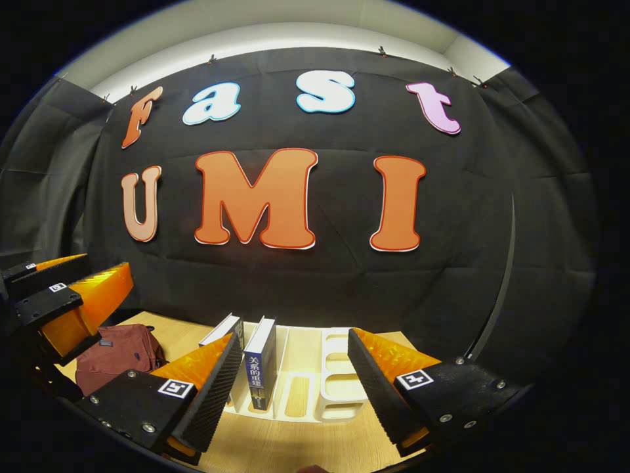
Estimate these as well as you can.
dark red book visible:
False
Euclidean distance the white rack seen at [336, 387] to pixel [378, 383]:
0.290 m
